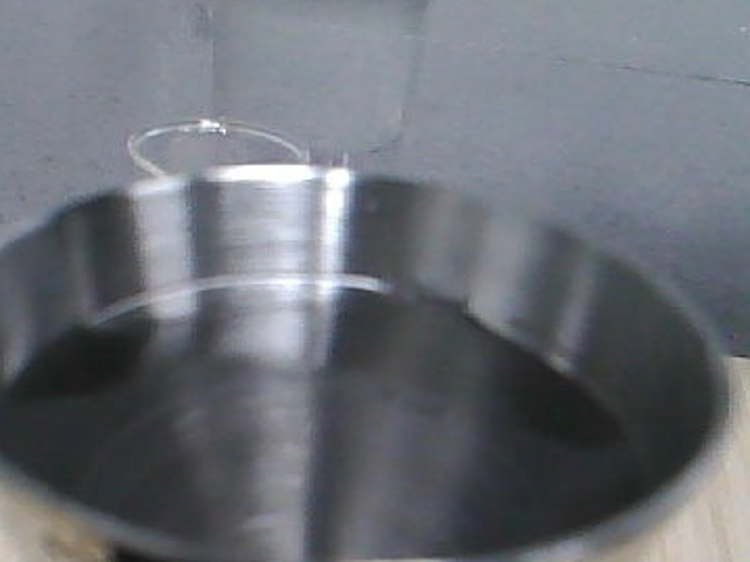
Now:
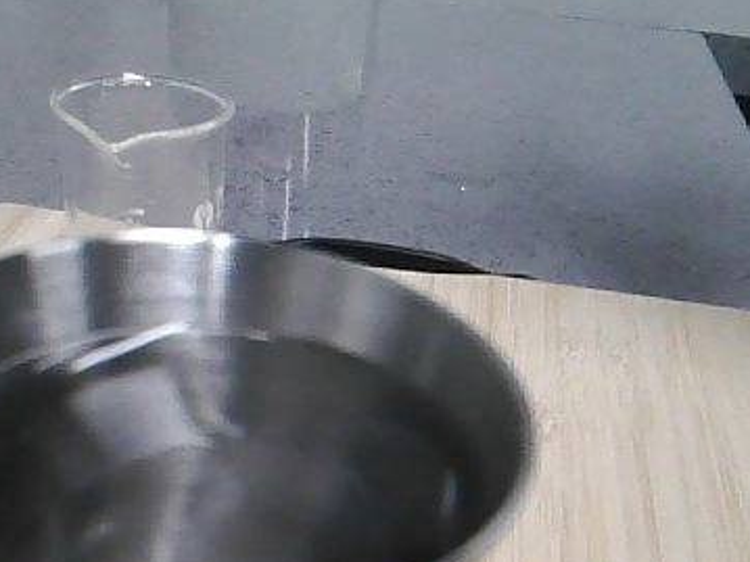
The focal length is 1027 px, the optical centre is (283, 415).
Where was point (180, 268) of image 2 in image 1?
moved
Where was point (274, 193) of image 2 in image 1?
hidden
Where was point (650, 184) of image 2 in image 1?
[706, 236]
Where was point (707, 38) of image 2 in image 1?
out of view
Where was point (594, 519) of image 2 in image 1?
out of view
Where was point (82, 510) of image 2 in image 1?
moved
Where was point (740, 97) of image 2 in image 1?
out of view
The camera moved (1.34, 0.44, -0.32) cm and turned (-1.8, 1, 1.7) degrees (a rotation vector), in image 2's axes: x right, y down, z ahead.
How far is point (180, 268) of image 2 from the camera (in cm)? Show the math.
Match in image 1: it moved, so can't triangulate
Depth by eye ≈ 10.2 cm
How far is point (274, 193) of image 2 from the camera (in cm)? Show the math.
Match in image 1: hidden, so can't triangulate
Depth by eye ≈ 44.0 cm
